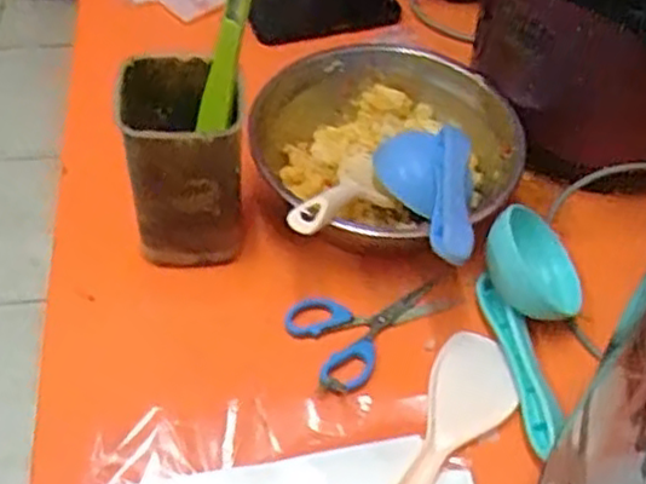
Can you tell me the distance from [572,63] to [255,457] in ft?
1.314

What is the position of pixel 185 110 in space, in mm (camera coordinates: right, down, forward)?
(-105, -101, 637)

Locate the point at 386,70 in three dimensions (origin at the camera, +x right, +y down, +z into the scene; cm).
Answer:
(5.9, -15.9, 76.4)

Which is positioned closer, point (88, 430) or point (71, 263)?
point (88, 430)

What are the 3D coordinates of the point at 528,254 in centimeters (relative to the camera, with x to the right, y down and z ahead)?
(16.2, 1.0, 64.2)

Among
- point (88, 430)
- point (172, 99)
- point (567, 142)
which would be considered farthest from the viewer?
point (567, 142)

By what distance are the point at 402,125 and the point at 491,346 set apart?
0.793ft

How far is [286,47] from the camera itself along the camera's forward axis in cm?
84.1

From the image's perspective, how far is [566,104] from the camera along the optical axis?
2.318 ft

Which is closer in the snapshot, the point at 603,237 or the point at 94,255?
the point at 94,255

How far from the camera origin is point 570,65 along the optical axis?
0.671 metres

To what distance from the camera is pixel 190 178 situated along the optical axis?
62.0cm

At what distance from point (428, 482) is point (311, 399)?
105 mm

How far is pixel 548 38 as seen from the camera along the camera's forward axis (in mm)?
673

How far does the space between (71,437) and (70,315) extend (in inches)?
4.41

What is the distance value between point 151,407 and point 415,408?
0.629 ft

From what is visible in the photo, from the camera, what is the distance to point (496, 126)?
0.735 m

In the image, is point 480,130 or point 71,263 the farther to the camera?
point 480,130

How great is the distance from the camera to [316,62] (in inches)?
30.15

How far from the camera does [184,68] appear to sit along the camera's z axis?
2.065ft

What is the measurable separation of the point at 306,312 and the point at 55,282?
207mm

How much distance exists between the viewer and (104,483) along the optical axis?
55.7 cm

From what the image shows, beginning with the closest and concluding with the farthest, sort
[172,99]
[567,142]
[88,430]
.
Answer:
[88,430], [172,99], [567,142]
